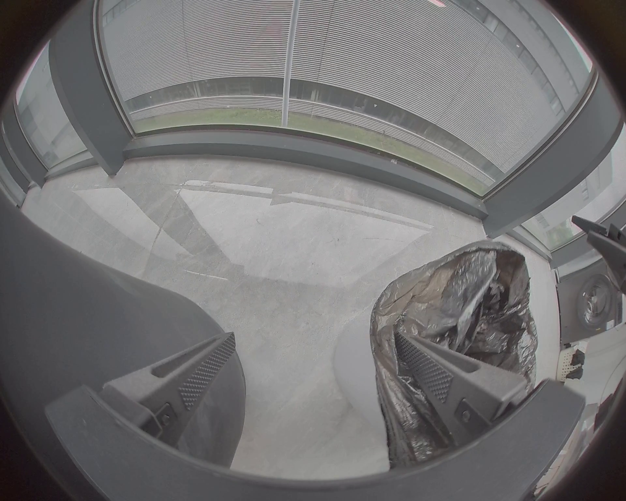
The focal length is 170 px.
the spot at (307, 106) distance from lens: 35.2 centimetres
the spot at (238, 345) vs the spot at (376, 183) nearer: the spot at (238, 345)
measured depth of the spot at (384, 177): 43.6 centimetres
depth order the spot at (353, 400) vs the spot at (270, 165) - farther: the spot at (270, 165)
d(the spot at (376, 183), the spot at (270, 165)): 29.9 centimetres
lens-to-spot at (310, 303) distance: 30.6 centimetres
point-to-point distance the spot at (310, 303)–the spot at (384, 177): 39.0 centimetres
